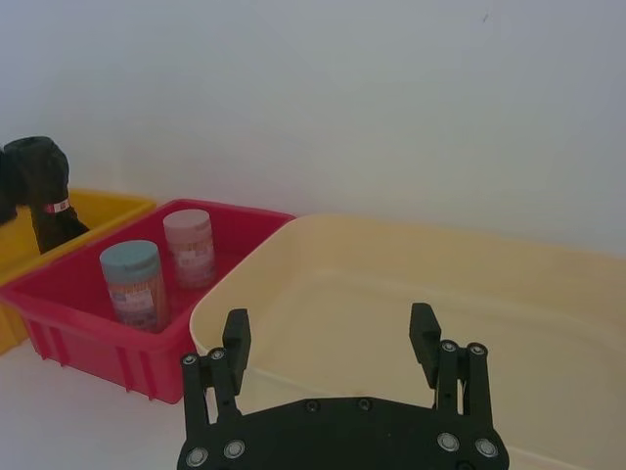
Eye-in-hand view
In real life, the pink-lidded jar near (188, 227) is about 8.8 cm long.
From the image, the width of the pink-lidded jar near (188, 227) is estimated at 4.3 cm.
